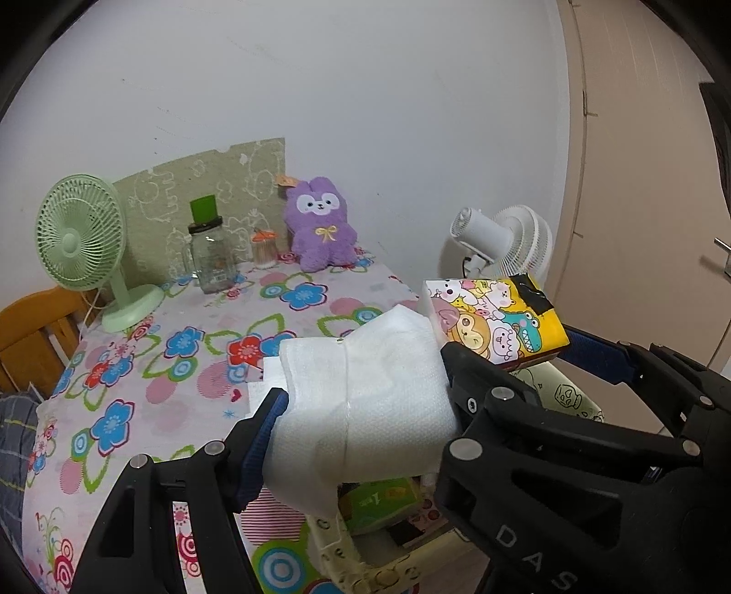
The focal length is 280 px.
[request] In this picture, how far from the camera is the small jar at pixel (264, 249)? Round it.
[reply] Roughly 55 cm.
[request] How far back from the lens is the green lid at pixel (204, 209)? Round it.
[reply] Roughly 42 cm.
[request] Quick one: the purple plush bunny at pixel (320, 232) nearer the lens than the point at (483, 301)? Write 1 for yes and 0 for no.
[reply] 0
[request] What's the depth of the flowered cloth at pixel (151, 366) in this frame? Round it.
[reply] Roughly 32 cm.
